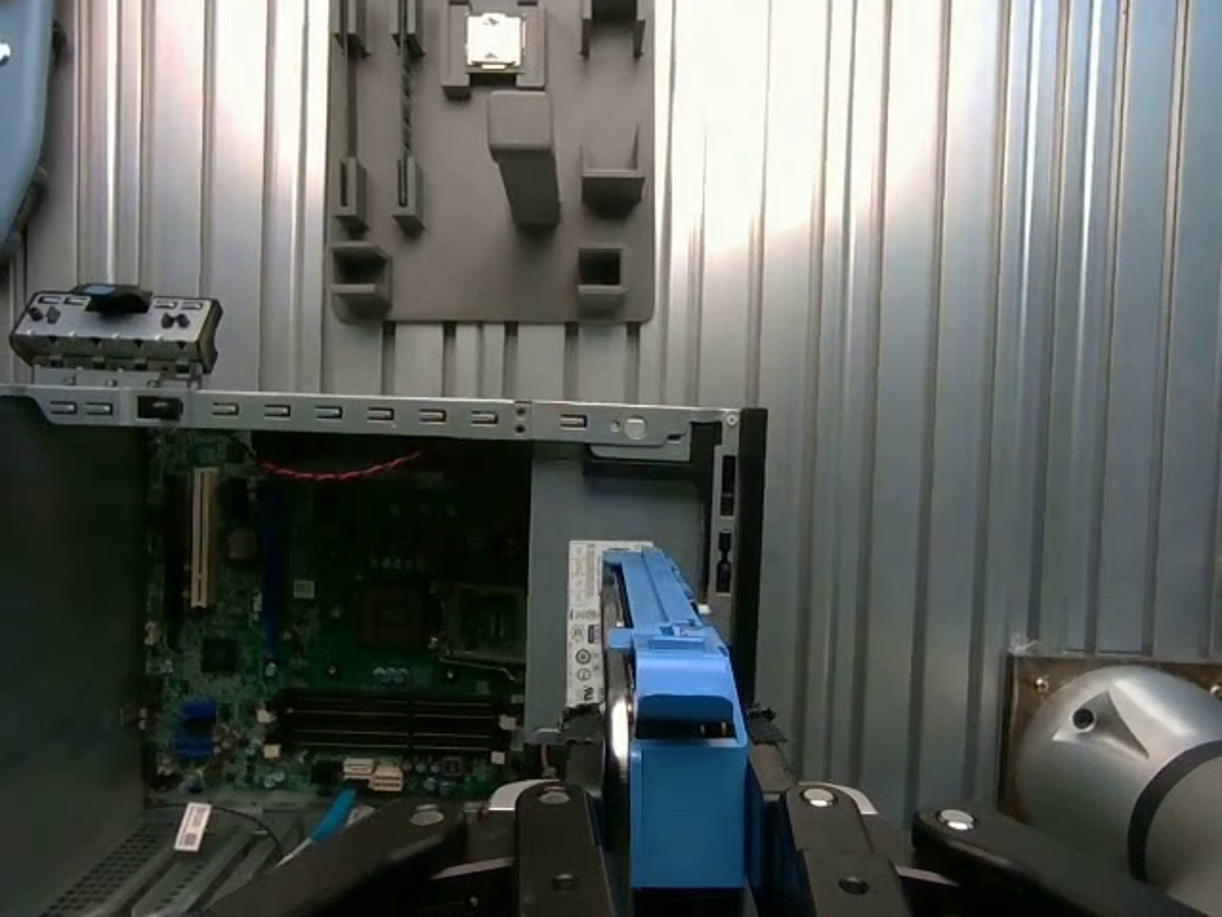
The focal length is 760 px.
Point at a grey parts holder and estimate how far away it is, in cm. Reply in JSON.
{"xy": [548, 170], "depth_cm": 38.7}
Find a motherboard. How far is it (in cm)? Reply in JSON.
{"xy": [337, 619], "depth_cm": 47.4}
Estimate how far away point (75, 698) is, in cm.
40.2
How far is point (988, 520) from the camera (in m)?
0.501
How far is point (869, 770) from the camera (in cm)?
50.3
